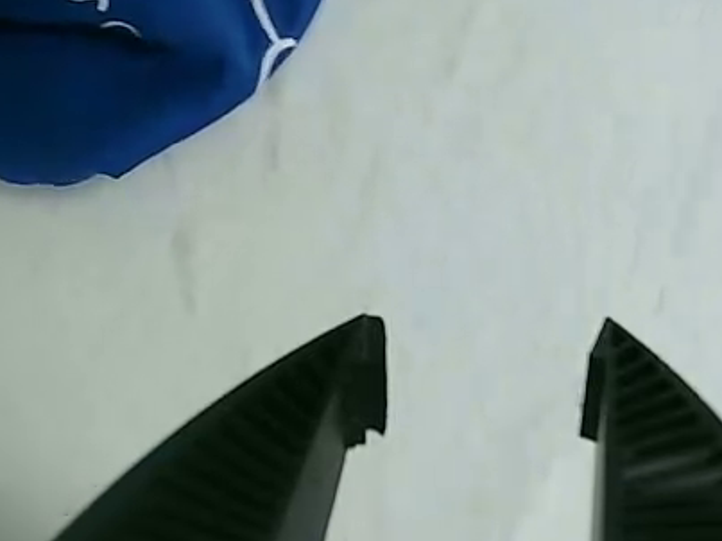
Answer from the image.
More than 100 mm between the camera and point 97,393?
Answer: yes
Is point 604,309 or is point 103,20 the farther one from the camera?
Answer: point 604,309
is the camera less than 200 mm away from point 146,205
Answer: no
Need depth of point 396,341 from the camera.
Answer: 266 mm
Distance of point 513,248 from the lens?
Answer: 271 mm
